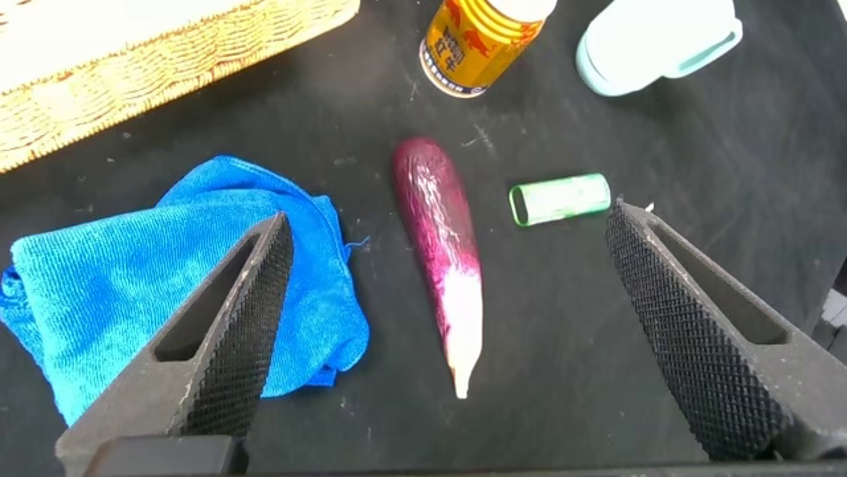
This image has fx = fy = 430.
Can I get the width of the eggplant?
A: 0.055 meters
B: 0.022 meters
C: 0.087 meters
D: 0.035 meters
D
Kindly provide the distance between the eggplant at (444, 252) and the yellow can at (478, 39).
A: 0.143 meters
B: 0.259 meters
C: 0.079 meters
A
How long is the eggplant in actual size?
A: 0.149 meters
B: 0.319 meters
A
